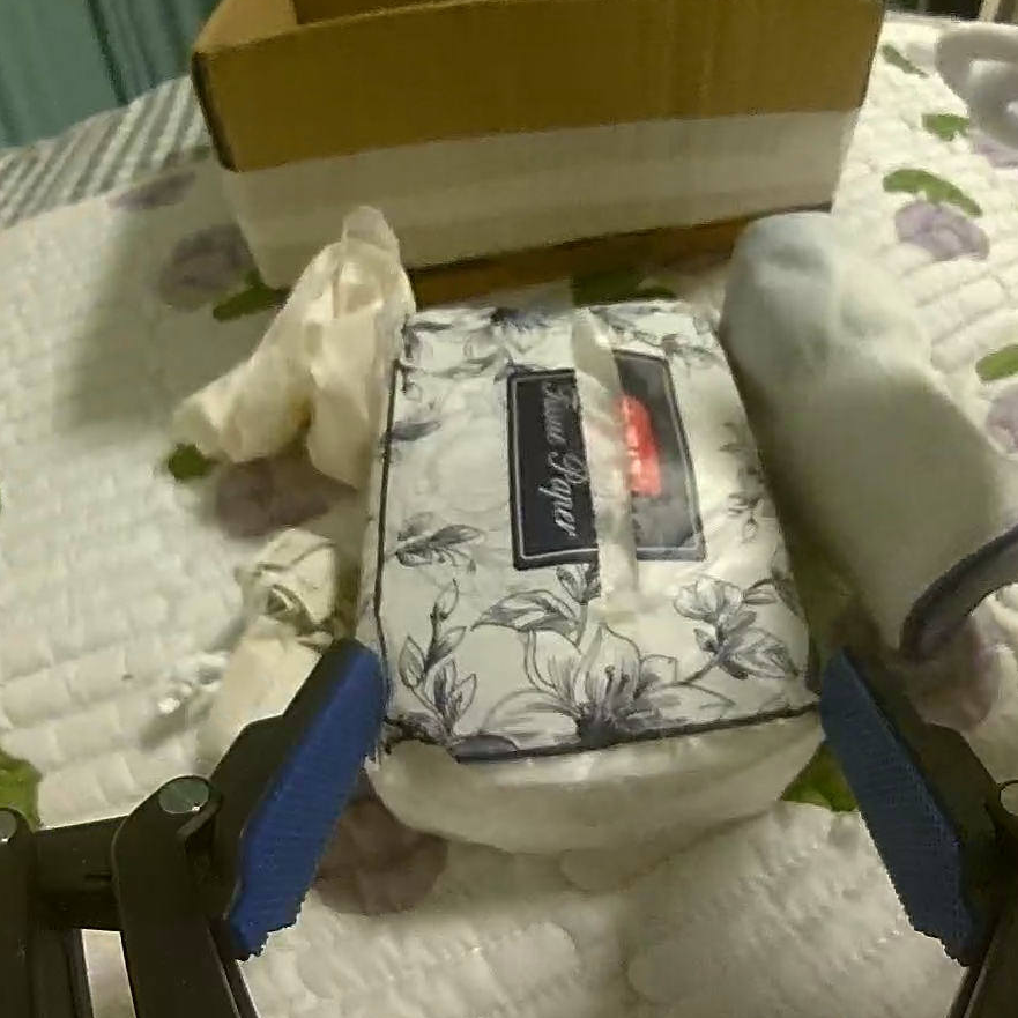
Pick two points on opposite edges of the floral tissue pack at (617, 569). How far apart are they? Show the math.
True span ≈ 7.7 cm
Endpoints: (364, 591), (786, 556)
Apparent span = sqrt((786 - 364)^2 + (591 - 556)^2) = 423 px
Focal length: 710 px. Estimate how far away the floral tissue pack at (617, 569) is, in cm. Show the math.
Distance = focal length * true span / apparent span = 710 * 7.7 / 423 = 12.9 cm
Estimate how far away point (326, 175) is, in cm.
18.5
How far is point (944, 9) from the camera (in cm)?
192.7
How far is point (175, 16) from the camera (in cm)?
146.9
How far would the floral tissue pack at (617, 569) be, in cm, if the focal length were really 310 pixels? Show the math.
Distance = focal length * true span / apparent span = 310 * 7.7 / 423 = 5.6 cm
